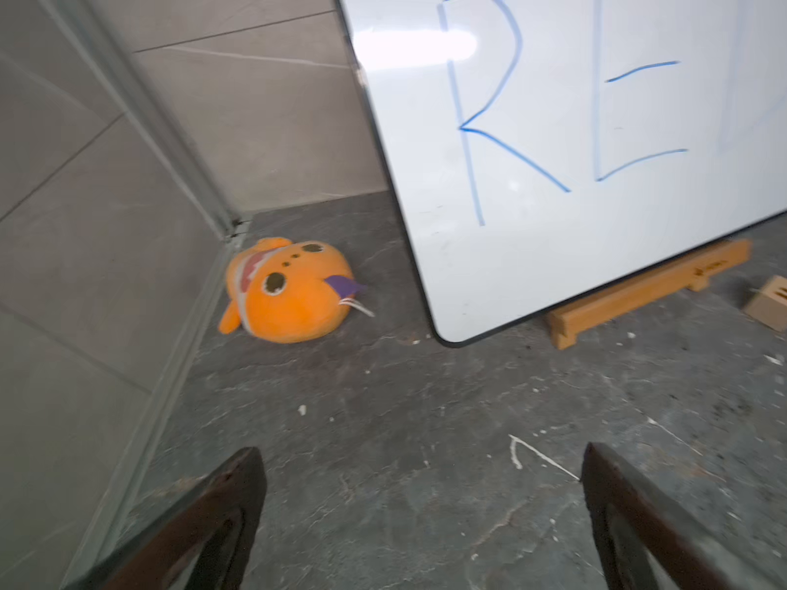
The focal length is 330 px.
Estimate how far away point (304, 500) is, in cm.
28.1
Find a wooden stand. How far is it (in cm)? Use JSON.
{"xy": [690, 271], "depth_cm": 29.6}
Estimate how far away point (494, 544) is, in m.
0.245
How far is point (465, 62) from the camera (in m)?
0.223
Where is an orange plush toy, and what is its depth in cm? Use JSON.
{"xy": [293, 287], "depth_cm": 31.4}
